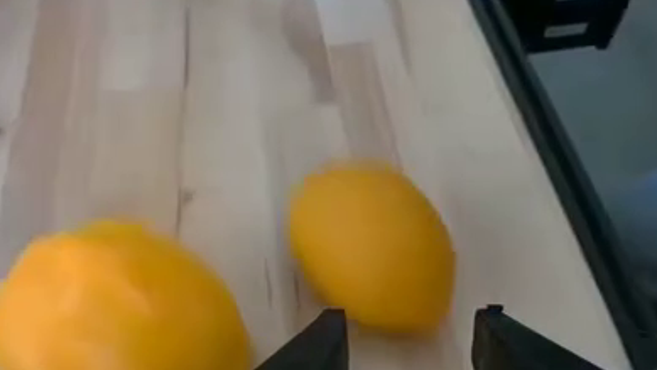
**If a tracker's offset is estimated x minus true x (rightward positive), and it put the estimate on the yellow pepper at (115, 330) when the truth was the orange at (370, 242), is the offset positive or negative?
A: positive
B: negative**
B

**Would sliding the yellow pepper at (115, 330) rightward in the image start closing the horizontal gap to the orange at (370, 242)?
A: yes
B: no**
A

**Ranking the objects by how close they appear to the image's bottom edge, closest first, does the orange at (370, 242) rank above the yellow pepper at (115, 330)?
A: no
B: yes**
A

